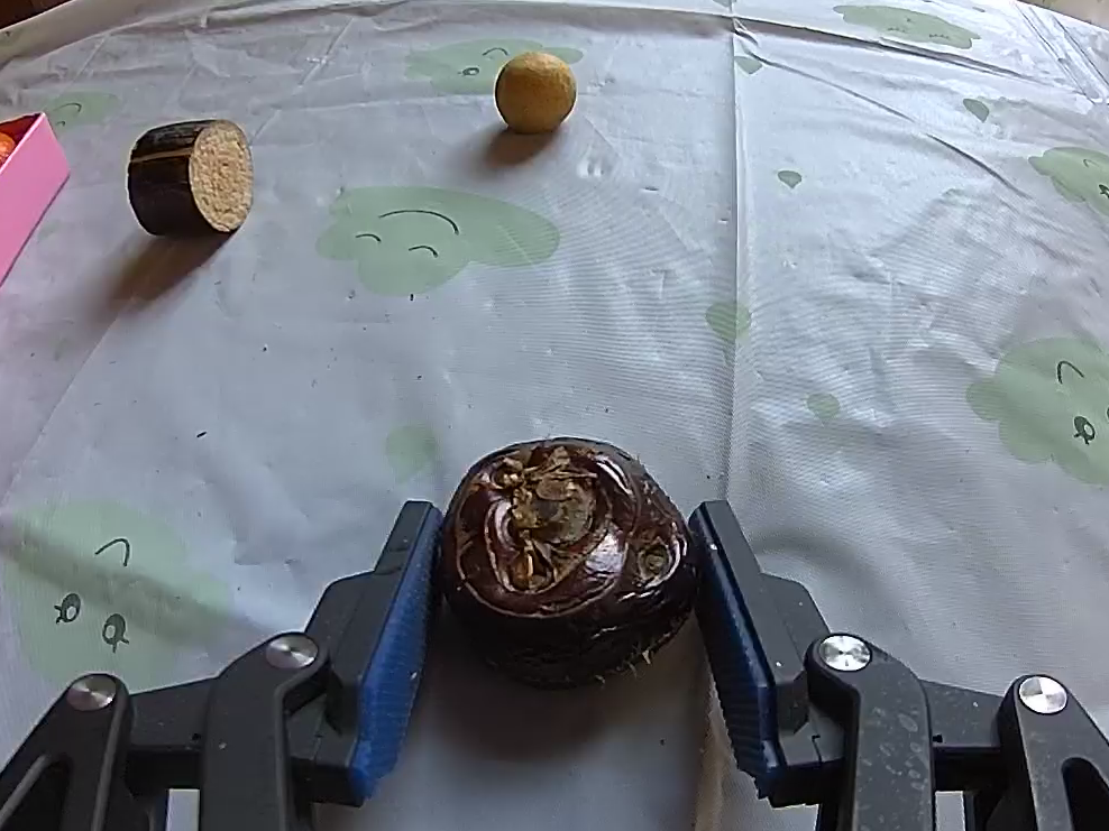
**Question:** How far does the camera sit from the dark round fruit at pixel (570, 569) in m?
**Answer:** 0.099 m

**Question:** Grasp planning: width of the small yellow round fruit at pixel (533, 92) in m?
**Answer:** 0.026 m

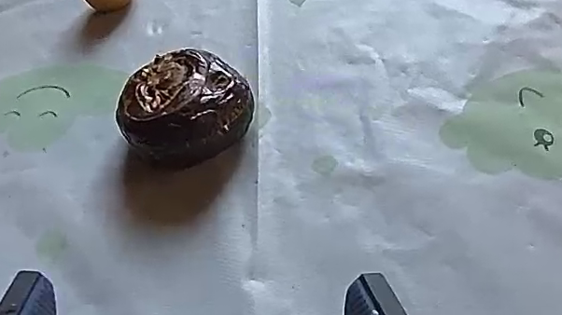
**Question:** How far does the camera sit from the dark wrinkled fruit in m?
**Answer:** 0.170 m

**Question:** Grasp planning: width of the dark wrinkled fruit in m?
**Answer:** 0.040 m

